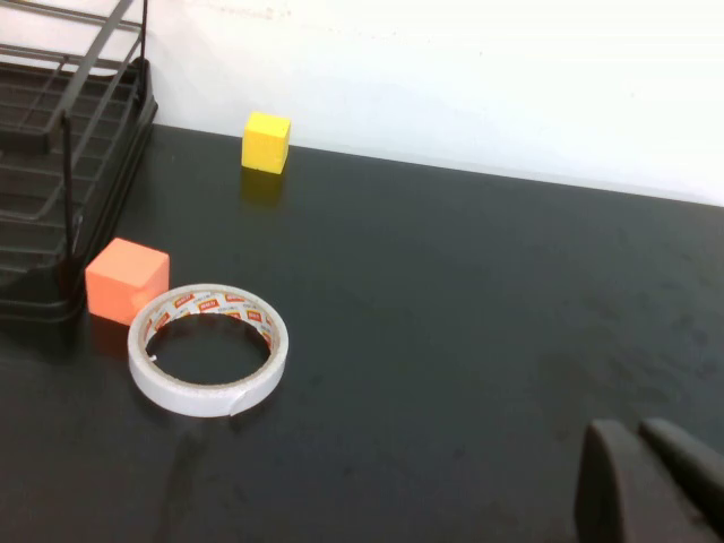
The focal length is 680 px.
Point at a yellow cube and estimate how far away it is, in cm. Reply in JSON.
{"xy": [266, 141], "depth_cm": 58.4}
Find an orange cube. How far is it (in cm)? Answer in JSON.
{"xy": [128, 278], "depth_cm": 41.8}
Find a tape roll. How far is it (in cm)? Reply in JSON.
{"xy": [207, 348], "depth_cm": 43.3}
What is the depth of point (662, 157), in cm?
69.9
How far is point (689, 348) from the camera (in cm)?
52.8
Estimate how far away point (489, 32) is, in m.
0.62
